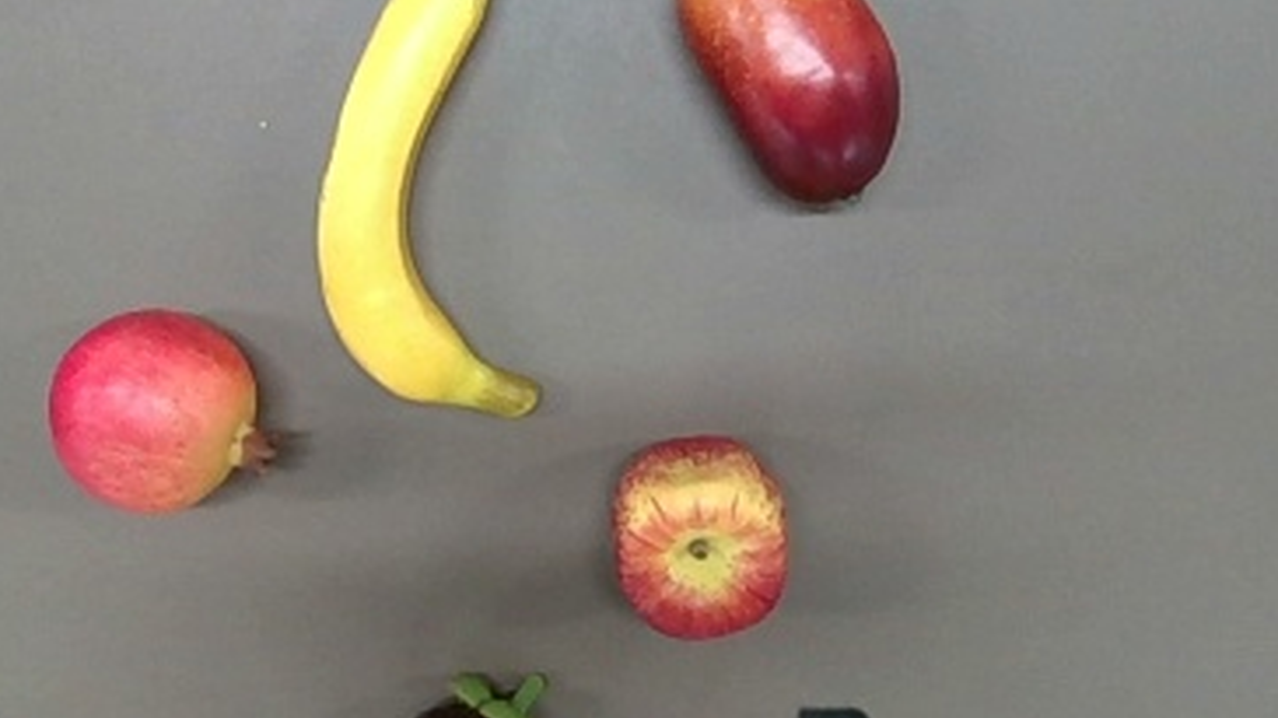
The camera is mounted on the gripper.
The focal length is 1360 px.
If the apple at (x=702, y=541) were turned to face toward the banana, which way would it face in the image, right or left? left
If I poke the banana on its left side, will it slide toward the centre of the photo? yes
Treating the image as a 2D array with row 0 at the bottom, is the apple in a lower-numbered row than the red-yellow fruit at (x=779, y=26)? yes
